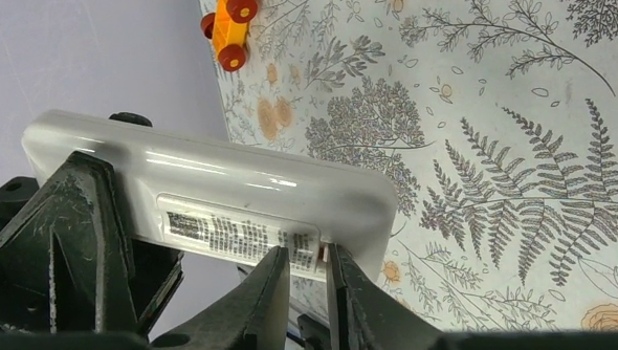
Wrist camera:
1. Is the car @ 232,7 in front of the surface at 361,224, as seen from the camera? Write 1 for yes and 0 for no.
0
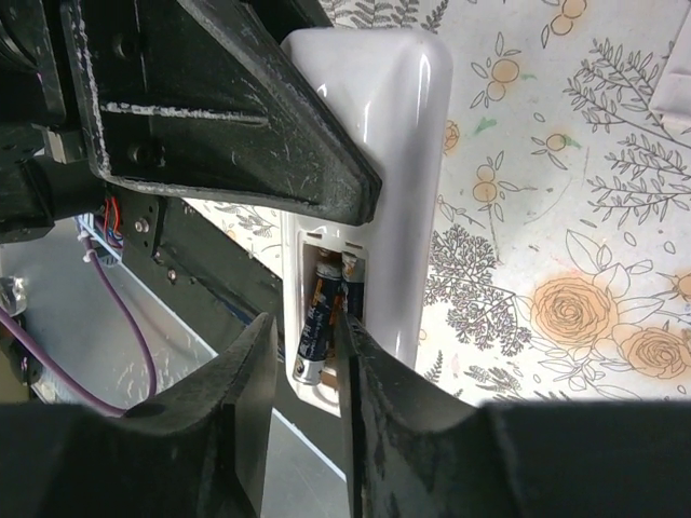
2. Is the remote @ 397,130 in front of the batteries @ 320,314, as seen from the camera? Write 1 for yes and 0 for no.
1
